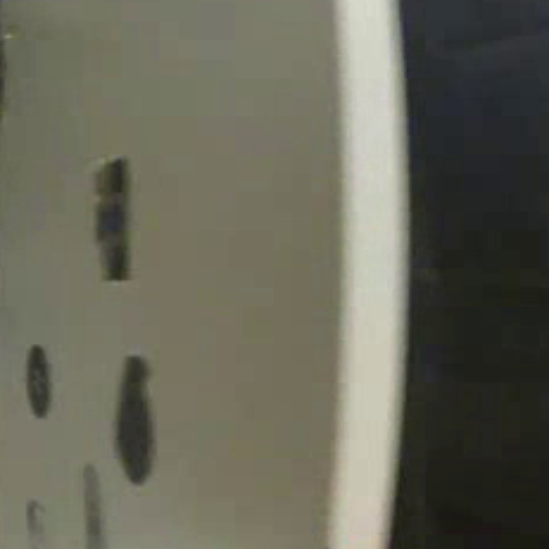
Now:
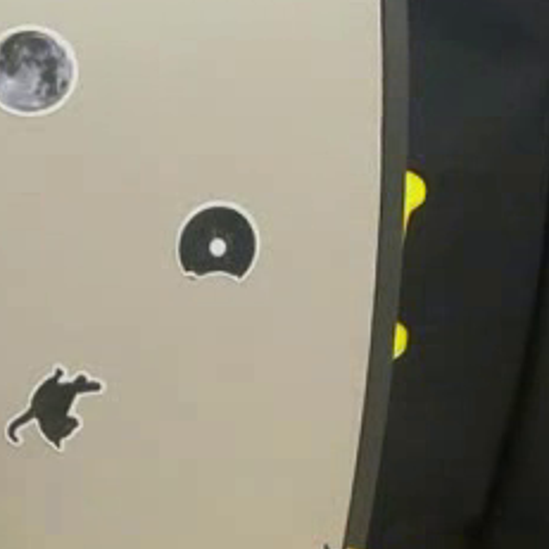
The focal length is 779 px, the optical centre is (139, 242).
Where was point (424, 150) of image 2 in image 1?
hidden
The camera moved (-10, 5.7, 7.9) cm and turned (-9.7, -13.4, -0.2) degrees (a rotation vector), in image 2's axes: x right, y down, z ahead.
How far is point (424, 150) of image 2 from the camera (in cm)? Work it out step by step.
Same point in image 1: hidden, so can't triangulate
Depth ≈ 114.8 cm
